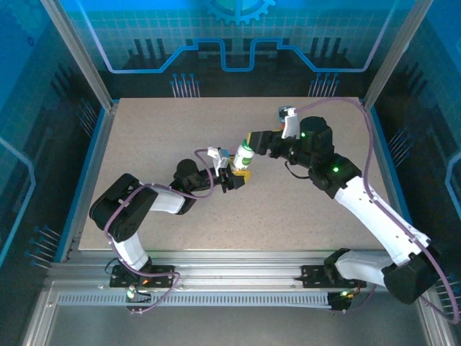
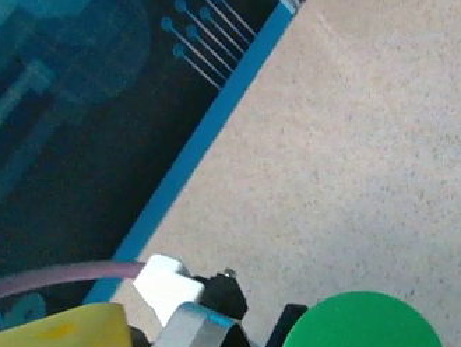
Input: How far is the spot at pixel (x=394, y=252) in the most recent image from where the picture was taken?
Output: About 487 millimetres.
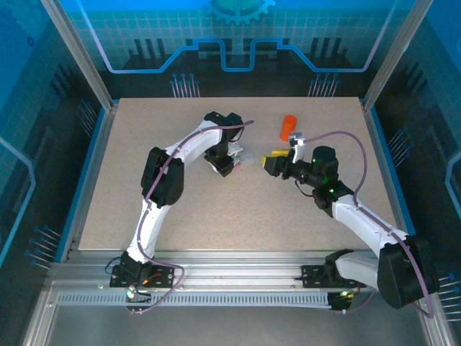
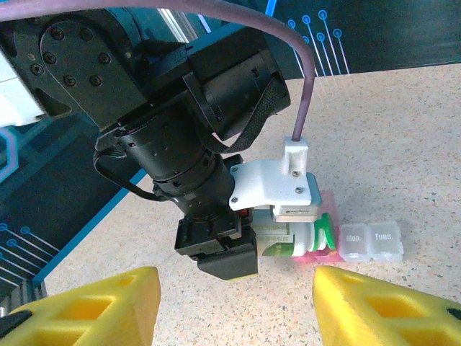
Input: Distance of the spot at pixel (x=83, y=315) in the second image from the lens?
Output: About 89 millimetres.
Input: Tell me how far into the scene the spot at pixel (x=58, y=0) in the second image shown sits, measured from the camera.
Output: About 706 millimetres.
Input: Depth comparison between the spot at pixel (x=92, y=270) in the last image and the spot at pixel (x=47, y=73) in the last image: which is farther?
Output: The spot at pixel (x=92, y=270) in the last image.
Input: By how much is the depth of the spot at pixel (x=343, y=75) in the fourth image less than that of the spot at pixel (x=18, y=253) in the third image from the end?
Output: 169 millimetres.
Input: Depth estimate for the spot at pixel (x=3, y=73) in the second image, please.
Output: About 688 millimetres.
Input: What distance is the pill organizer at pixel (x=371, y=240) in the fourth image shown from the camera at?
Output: About 288 millimetres.
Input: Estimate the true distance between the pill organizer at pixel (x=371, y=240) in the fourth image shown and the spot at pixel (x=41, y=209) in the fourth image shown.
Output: About 702 millimetres.
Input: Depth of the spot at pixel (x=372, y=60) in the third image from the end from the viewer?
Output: About 647 millimetres.
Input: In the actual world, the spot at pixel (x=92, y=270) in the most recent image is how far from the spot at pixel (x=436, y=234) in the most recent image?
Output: About 568 millimetres.
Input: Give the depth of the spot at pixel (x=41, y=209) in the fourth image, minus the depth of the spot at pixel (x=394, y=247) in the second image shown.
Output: 173 millimetres.
